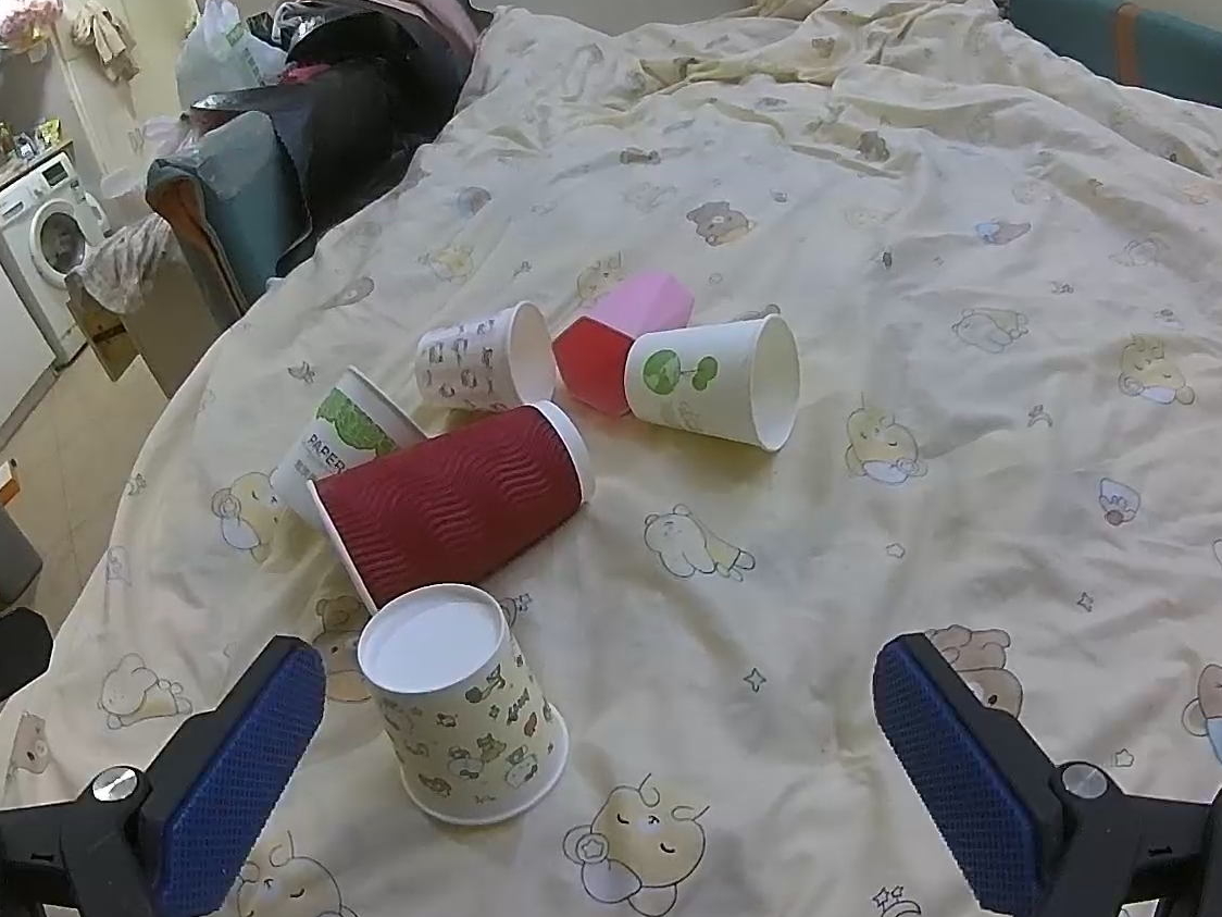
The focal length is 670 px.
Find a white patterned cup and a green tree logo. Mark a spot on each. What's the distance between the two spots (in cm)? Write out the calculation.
White patterned cup: at (479, 366), depth ≈ 39.3 cm
Green tree logo: at (713, 382), depth ≈ 33.6 cm
Gap across the image ≈ 13.0 cm
Depth gap = 39.3 - 33.6 = 5.7 cm
Total distance = sqrt(gap across the image^2 + depth gap^2) = sqrt(13.0^2 + 5.7^2) = 14.2 cm
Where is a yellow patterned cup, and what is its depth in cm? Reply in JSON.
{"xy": [463, 708], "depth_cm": 20.4}
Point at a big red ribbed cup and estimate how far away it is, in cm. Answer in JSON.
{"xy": [452, 507], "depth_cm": 30.1}
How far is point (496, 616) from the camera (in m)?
0.224
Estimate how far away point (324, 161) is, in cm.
74.4
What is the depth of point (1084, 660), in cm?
22.6
